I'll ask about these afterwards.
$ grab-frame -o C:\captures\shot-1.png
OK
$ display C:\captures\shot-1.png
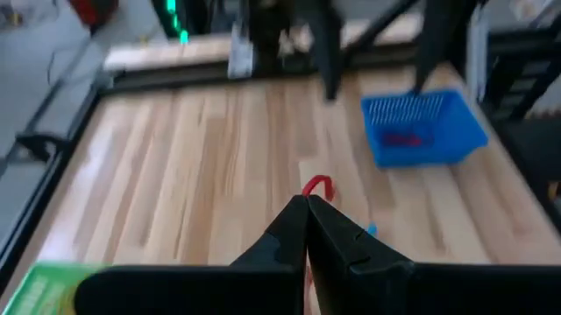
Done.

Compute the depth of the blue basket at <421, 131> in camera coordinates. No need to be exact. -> ~47 centimetres
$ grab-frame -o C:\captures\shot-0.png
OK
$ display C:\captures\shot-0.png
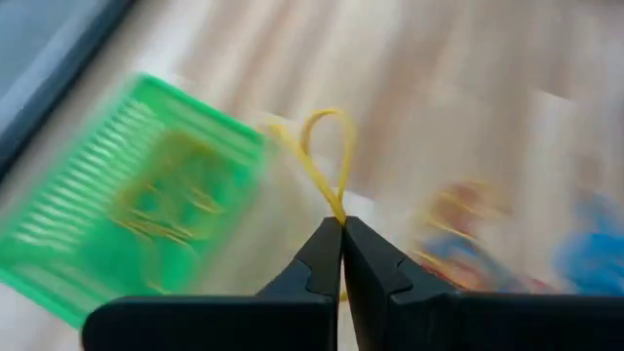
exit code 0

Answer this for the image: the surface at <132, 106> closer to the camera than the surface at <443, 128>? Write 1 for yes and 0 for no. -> 1
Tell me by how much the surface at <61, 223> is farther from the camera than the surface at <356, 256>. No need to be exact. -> ~13 centimetres
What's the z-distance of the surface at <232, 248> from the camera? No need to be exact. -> ~25 centimetres
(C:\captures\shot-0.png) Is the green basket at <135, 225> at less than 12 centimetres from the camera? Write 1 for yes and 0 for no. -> 0
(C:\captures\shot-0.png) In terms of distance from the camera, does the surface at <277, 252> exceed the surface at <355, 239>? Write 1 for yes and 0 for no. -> 1
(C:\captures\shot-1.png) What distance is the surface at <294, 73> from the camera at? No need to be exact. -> ~58 centimetres
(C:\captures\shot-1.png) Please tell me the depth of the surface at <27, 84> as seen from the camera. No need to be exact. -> ~223 centimetres
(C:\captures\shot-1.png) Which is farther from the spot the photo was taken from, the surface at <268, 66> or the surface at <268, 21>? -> The surface at <268, 66>
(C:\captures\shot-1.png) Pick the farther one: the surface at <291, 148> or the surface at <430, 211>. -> The surface at <291, 148>
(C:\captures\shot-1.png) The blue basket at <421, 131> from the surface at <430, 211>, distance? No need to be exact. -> ~15 centimetres
